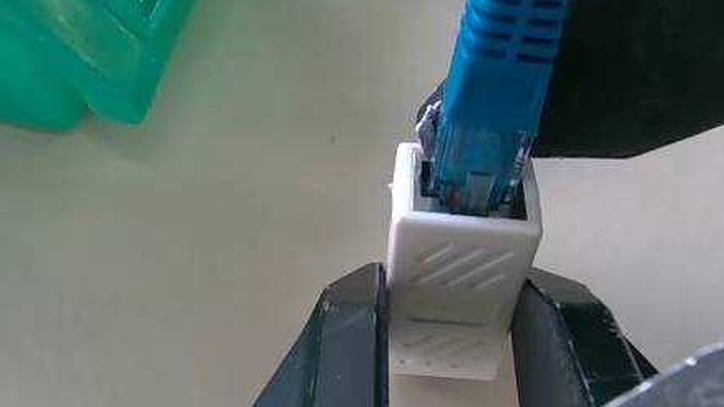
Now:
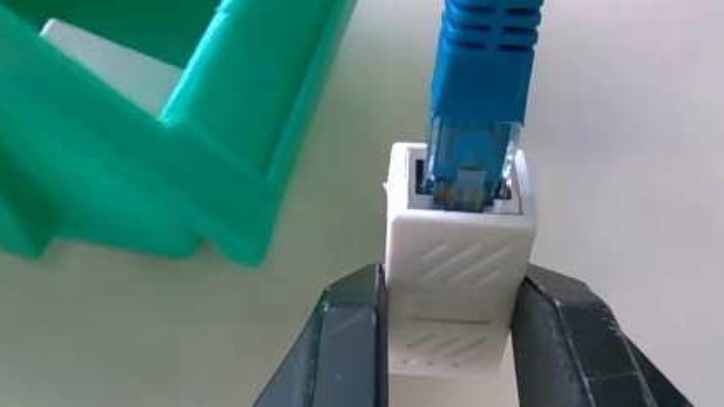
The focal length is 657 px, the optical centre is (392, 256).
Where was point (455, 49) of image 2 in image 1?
on the gripper
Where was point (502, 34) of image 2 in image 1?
on the gripper
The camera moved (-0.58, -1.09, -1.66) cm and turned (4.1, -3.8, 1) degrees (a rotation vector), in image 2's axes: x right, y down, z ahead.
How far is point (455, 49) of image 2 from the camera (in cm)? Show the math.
Same point in image 1: it moves with the camera, so can't triangulate
Estimated depth ≈ 7.5 cm
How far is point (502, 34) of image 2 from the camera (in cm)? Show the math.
Same point in image 1: it moves with the camera, so can't triangulate
Estimated depth ≈ 7.3 cm
